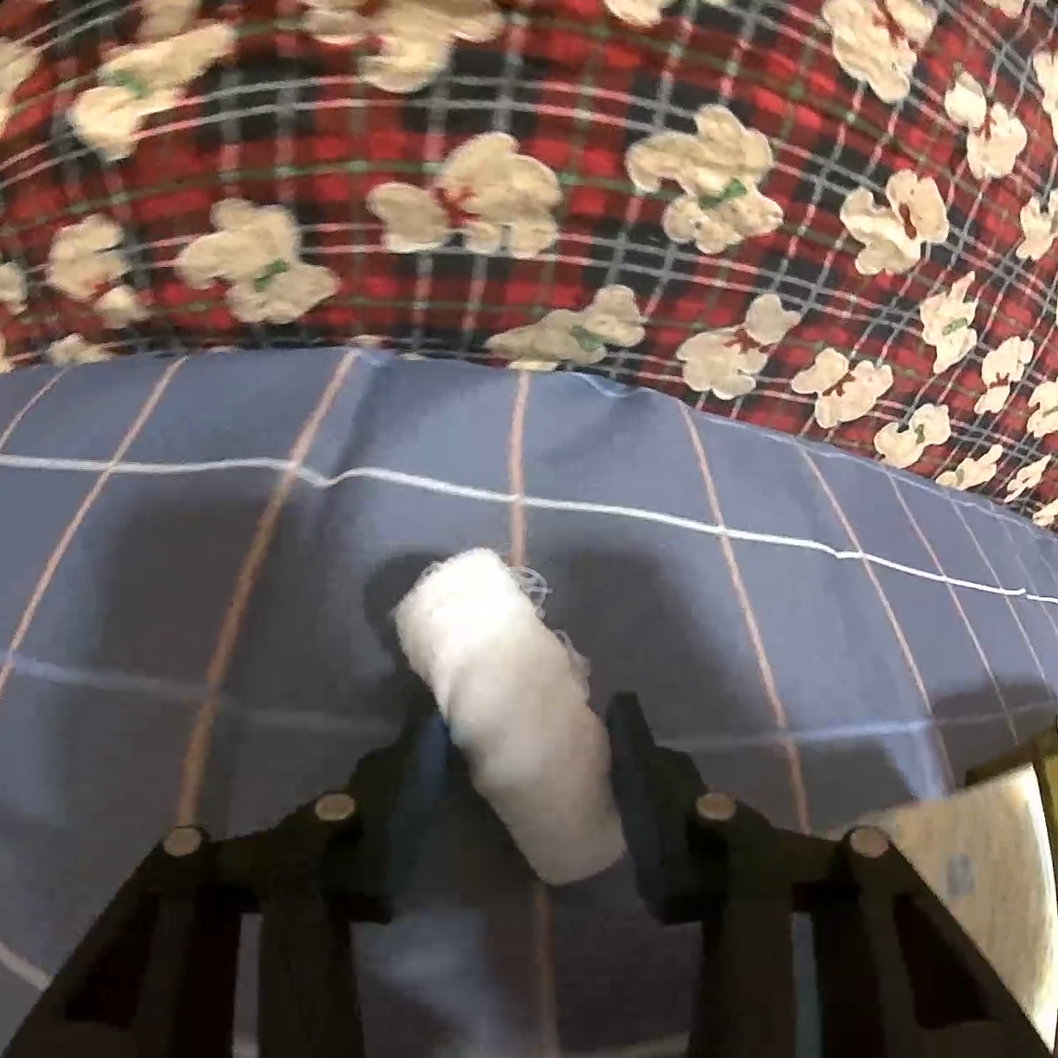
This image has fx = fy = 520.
The width of the white cotton ball is 1.2 inches.
The depth of the white cotton ball is 4.3 inches.
The depth at the blue checked cloth is 5.4 inches.
